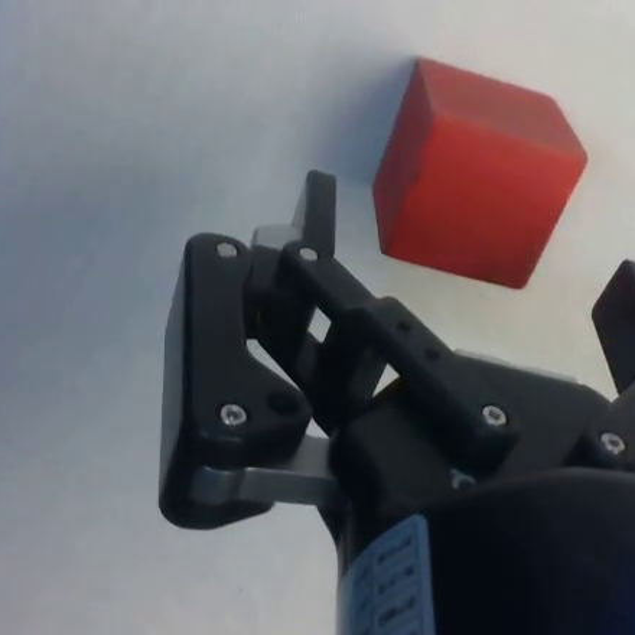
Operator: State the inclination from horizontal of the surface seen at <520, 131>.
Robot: 89 degrees.
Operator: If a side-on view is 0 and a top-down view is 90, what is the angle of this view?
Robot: 56 degrees.
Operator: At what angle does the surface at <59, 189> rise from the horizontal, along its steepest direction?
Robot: 0 degrees.
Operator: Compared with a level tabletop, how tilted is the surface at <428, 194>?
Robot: 1 degree.
